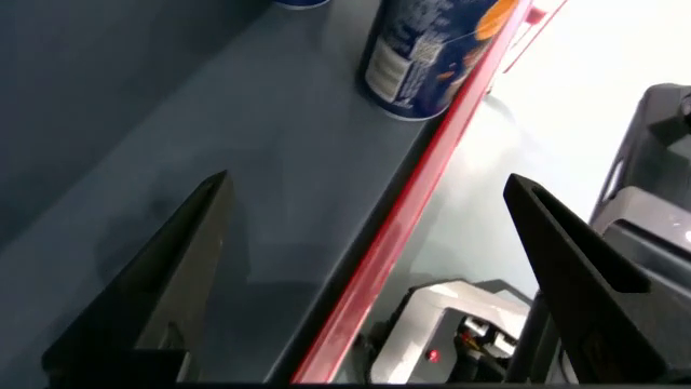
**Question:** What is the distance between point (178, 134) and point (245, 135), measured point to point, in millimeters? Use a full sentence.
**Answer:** In the real scene, point (178, 134) and point (245, 135) are separated by 37 mm, point to point.

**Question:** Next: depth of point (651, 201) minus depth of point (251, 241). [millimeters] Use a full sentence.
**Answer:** Point (651, 201) is farther from the camera than point (251, 241) by 218 mm.

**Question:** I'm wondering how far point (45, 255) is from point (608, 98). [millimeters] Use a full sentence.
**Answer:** Point (45, 255) lies at a distance from point (608, 98) of about 1933 mm.

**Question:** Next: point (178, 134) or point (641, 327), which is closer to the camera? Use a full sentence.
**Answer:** Of point (178, 134) and point (641, 327), the one in front from the camera's view is point (641, 327).

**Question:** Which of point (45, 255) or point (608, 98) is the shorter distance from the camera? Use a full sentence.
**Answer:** Looking at point (45, 255) and point (608, 98), what sits nearer the lens is point (45, 255).

